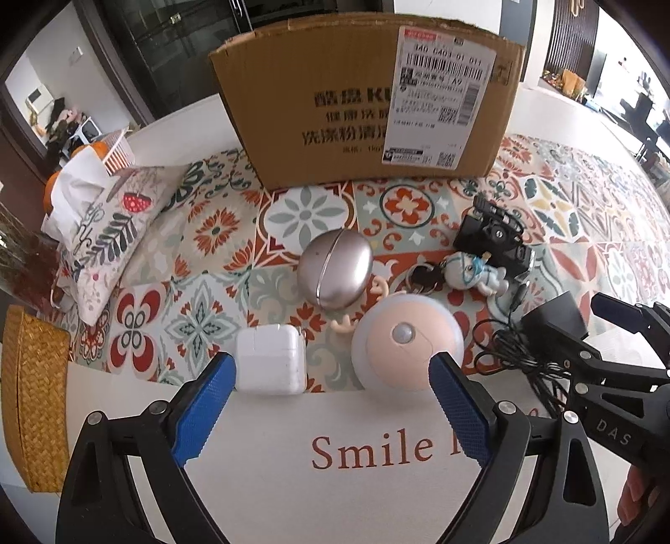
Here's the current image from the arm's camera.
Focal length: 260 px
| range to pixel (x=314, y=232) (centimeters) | 21.9 |
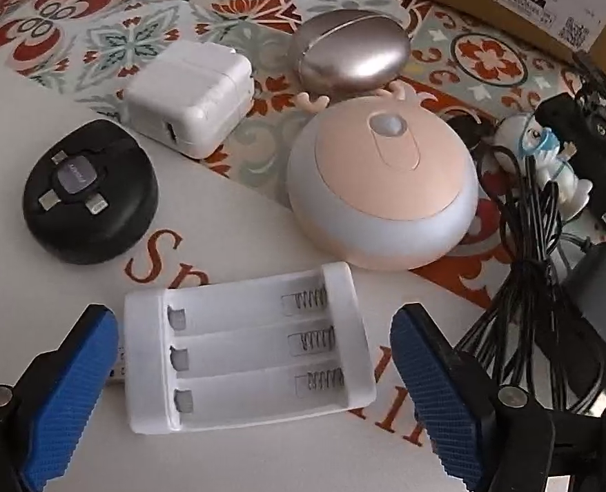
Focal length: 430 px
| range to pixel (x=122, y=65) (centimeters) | 20.3 |
